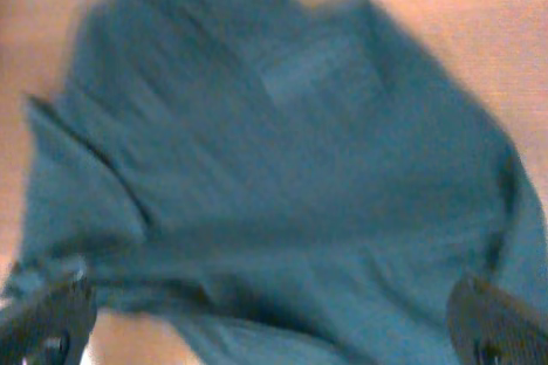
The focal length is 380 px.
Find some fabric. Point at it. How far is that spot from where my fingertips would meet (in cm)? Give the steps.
Where the fingertips would meet: pixel (269, 292), depth: about 9.5 cm
Fabric: pixel (280, 184), depth: about 36.9 cm
Ahead = object depth - fingertip depth = 36.9 - 9.5 = 27.4 cm
Right of the fingertips: about 1.0 cm
Down from the fingertips: about -0.5 cm
Total distance = sqrt(ahead^2 + right^2 + down^2) = sqrt(27.4^2 + 1.0^2 + (-0.5)^2) = 27.4 cm
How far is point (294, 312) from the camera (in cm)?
35.0
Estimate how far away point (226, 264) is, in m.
0.377
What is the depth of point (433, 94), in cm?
33.3
